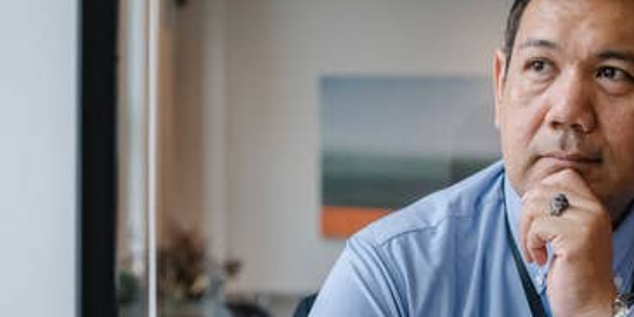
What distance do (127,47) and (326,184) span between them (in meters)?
1.05

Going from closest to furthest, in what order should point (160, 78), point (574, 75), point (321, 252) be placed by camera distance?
point (574, 75), point (160, 78), point (321, 252)

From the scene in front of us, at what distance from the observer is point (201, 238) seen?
12.6 ft

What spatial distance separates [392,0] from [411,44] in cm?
34

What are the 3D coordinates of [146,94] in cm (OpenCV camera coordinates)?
(-35, -13, 272)

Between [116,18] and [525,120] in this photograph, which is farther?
[116,18]

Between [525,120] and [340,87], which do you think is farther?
[340,87]

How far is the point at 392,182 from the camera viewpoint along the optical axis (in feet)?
10.5

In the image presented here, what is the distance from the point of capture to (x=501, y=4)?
2676mm

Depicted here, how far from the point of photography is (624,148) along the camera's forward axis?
146 centimetres

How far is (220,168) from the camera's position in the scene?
318 cm

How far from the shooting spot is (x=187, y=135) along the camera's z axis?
3.39 m

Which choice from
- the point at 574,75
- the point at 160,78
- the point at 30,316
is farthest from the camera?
the point at 160,78

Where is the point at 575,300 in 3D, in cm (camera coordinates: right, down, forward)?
(27, 15, 136)

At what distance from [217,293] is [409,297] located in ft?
8.23

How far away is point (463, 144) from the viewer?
2914 mm

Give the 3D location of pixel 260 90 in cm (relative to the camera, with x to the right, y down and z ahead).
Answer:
(-14, -17, 330)

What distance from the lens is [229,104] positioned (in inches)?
130

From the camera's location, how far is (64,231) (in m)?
2.45

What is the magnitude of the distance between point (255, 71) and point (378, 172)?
417mm

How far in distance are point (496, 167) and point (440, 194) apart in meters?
0.08

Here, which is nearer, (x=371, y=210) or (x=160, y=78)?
(x=160, y=78)

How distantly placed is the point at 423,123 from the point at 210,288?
1.03 m
